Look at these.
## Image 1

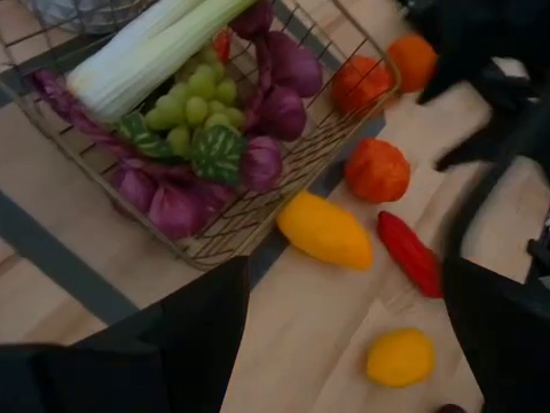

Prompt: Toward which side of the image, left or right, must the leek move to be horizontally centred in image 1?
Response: Right.

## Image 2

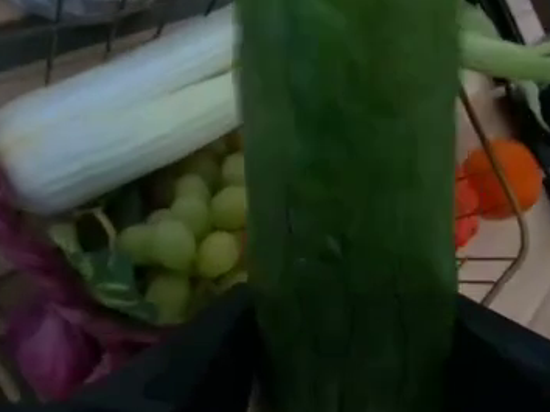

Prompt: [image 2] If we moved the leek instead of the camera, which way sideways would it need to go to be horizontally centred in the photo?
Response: Right.

